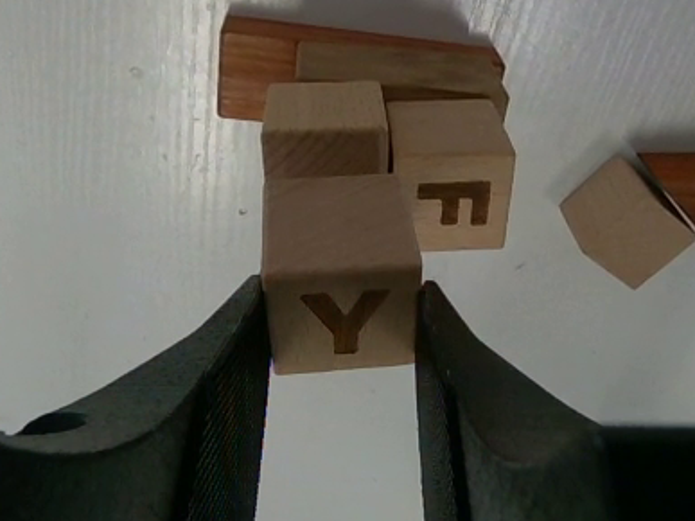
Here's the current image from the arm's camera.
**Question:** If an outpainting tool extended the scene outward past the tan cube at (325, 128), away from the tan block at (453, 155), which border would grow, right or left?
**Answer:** left

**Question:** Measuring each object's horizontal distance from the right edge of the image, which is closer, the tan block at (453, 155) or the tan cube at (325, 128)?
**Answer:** the tan block

